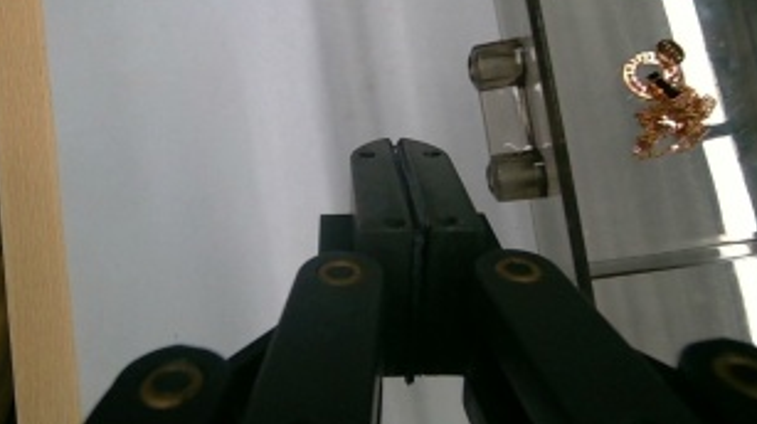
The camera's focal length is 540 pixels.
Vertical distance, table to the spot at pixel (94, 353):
0 centimetres
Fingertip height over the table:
8 centimetres
